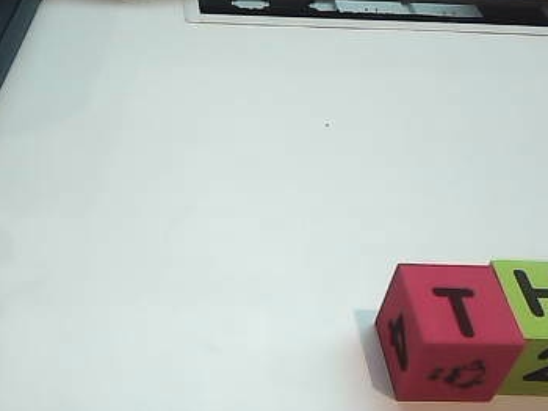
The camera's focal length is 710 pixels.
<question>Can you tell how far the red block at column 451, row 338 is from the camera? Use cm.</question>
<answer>About 33.7 cm</answer>
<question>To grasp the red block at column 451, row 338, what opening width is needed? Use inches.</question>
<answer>About 2.9 in</answer>
